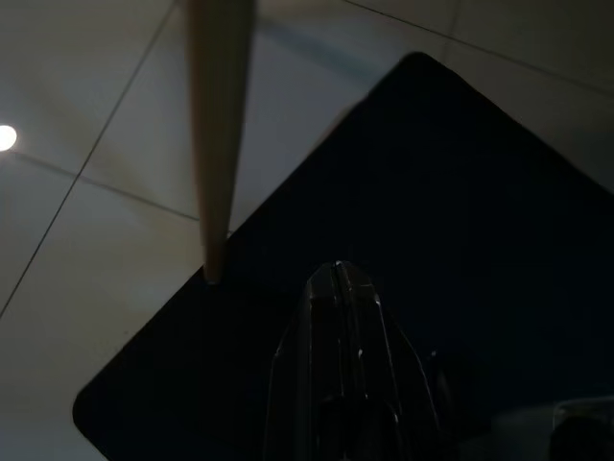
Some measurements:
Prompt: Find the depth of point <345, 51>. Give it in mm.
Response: 824

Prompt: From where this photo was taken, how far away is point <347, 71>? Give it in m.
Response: 0.810

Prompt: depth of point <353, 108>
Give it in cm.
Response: 78.0

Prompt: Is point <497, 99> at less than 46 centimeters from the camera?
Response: No.

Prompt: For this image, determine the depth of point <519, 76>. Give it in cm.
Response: 85.7

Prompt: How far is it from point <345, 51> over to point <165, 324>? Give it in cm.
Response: 65.5

